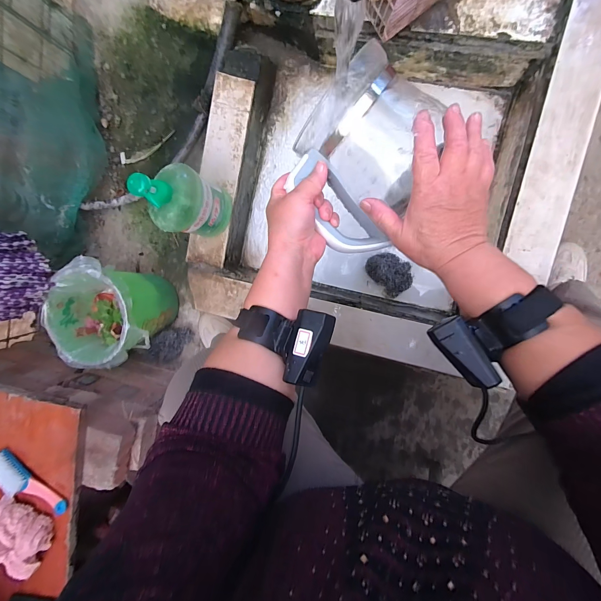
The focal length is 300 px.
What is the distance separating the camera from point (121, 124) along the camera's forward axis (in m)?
0.78

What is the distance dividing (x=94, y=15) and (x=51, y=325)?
2.579 ft

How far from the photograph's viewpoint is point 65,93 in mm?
673

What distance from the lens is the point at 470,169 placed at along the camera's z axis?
29.0cm

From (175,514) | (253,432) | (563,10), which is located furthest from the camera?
(563,10)

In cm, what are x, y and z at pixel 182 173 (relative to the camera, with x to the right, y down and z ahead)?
(-20.0, -21.7, 49.9)

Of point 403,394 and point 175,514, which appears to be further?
point 403,394

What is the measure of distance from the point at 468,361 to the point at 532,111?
581mm

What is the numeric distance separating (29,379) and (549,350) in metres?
0.90

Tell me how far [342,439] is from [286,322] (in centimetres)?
59.8

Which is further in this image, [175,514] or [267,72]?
[267,72]

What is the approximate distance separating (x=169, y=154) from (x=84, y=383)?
0.58 metres

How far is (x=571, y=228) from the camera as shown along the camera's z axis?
68.0cm

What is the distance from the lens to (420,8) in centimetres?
46.0

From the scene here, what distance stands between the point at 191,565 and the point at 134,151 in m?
0.91

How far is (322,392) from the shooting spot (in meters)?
0.77

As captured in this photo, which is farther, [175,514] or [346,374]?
[346,374]

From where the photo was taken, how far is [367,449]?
2.549 feet

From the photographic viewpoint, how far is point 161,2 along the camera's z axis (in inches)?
26.89

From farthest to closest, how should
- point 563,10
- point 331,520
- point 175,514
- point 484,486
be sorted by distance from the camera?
point 563,10 > point 484,486 > point 331,520 > point 175,514

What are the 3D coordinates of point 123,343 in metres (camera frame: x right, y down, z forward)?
(-0.364, 0.087, 0.626)

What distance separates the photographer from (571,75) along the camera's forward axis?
1.704 ft

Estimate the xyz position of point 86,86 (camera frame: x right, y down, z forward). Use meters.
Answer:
(-0.541, -0.543, 0.733)
